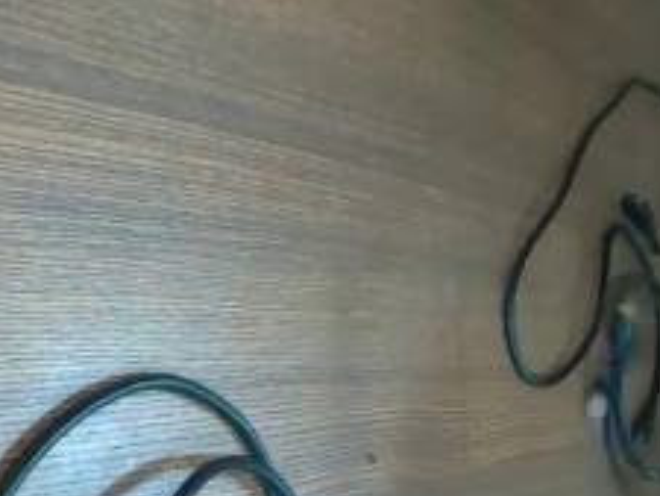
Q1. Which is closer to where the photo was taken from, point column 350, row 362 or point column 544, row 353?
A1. point column 350, row 362

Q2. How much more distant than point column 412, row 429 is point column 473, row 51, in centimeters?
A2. 10.1 centimeters

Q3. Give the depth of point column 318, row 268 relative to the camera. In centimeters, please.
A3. 41.1 centimeters

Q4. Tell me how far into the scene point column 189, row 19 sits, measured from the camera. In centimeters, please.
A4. 36.5 centimeters

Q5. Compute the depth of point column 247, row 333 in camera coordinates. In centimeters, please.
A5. 37.0 centimeters

